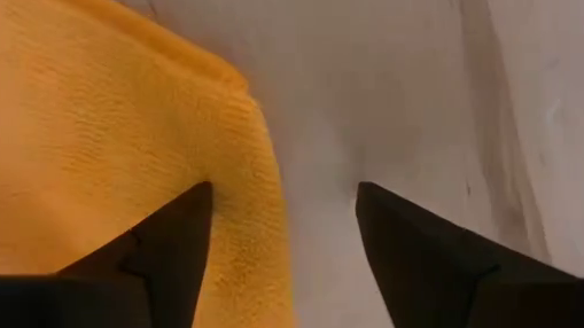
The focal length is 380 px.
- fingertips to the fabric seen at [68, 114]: left by 2.4 in, then up by 1.0 in, then back by 0.0 in
